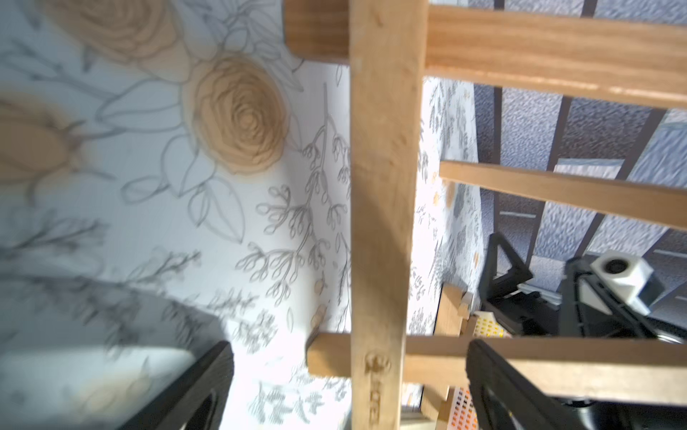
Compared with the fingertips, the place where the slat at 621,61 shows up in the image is higher.
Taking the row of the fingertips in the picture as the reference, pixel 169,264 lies above it.
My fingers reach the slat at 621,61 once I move 8.6 cm right, 9.4 cm up and 2.5 cm forward.
